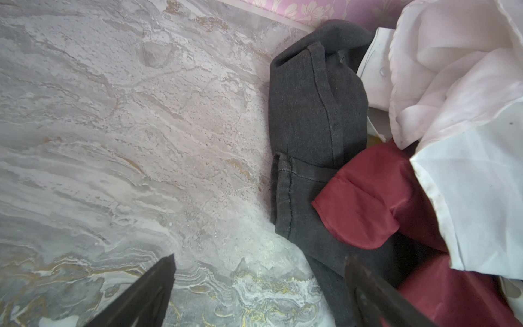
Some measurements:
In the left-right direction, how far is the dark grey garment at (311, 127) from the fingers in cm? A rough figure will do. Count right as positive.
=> +6
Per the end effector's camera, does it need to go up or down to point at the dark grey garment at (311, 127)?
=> up
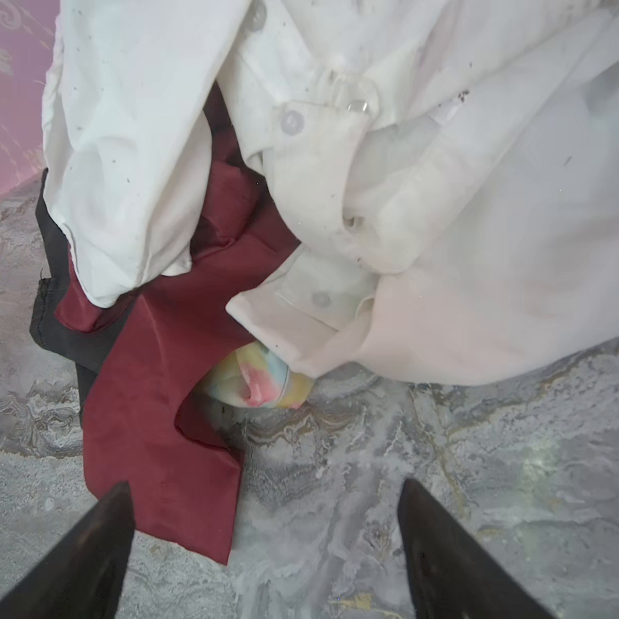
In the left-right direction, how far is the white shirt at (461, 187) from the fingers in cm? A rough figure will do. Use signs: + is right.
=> +11
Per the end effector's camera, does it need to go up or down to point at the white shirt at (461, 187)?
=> up
